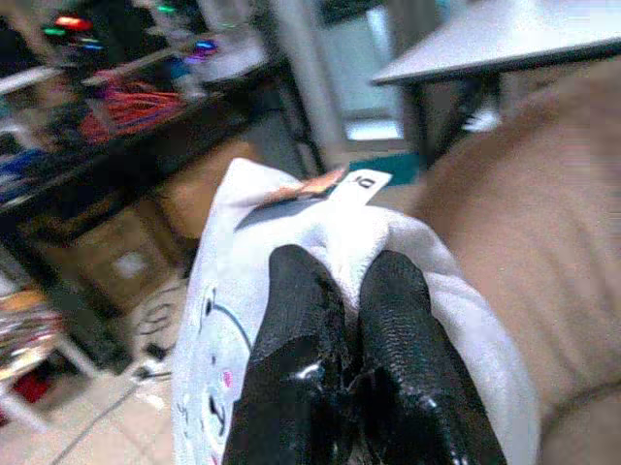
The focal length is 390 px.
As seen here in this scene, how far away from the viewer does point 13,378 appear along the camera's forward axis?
1.158 meters

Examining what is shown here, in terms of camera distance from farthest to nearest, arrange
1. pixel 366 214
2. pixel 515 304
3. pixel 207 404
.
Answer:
pixel 515 304, pixel 207 404, pixel 366 214

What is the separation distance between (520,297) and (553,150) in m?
0.171

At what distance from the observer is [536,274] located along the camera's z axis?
42.6 centimetres

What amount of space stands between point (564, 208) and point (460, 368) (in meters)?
0.447

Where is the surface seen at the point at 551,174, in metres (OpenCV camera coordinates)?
(0.265, -0.060, 0.436)

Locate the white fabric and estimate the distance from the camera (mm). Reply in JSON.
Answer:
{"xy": [244, 292], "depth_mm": 131}

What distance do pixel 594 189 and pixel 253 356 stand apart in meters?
0.489

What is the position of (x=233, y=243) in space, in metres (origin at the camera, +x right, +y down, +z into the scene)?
(-0.032, 0.006, 0.154)

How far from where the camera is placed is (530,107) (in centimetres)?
49.2

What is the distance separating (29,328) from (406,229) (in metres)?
1.443

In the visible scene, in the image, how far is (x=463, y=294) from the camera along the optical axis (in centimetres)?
10.4

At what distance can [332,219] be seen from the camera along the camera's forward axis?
0.103 m

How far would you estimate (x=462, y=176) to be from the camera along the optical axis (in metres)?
0.463

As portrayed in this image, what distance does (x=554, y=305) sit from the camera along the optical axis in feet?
1.426

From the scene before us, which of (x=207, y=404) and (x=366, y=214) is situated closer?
(x=366, y=214)

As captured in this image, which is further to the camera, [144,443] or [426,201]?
[144,443]

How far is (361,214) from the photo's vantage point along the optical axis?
9.8 centimetres
